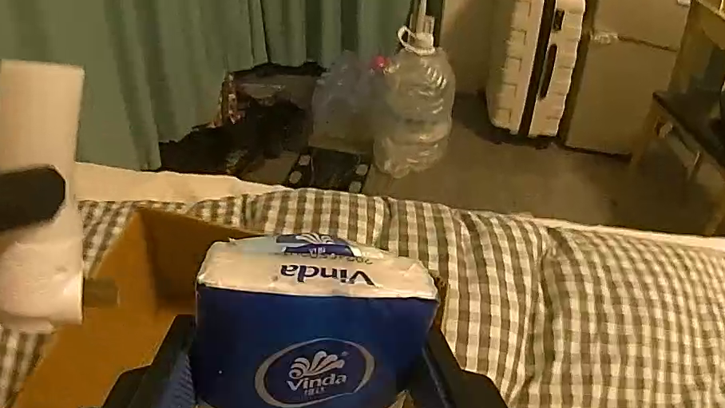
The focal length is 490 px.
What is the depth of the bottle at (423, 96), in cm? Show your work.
Physical size ~ 24.7 cm
Edge pixels: (379, 92), (452, 100)
Size in the image = sqrt((452 - 379)**2 + (100 - 92)**2) = 73 px
Depth = focal length * physical size / size in the image = 490 * 24.7 / 73 = 165.8 cm
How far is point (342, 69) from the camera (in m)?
1.84
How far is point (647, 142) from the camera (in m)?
1.37
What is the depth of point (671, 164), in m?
1.66
